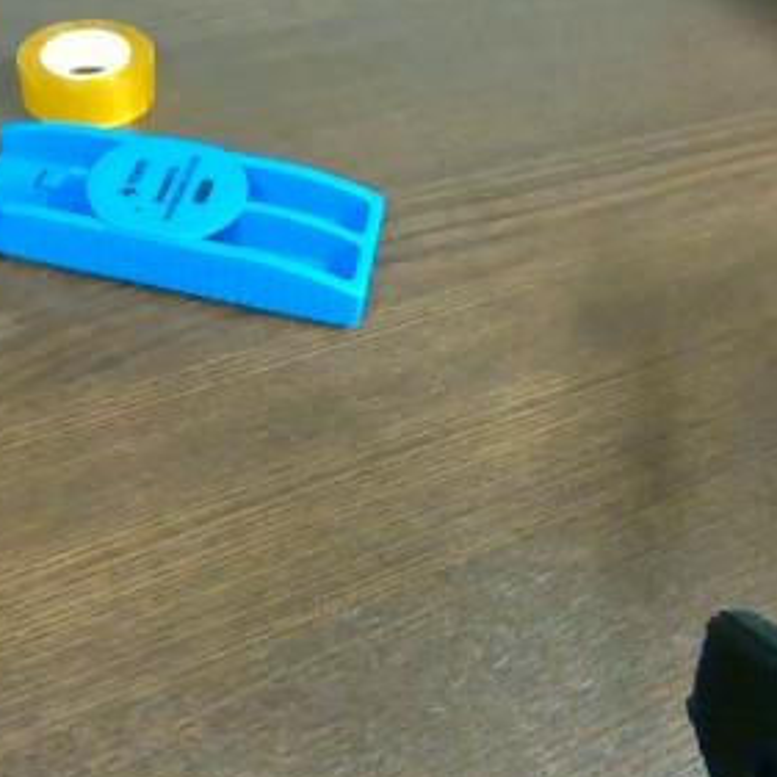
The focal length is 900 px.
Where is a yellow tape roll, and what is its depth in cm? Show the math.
Position in the image: (87, 62)
Edges: (20, 73), (153, 73)
Apparent size = 153 − 20 = 133 px
Actual size ≈ 5.2 cm
Distance from the camera = focal length × actual size / apparent size = 900 × 5.2 / 133 = 35.2 cm
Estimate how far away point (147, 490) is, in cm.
25.7
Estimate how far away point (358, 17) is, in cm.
43.6
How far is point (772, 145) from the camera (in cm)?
39.0
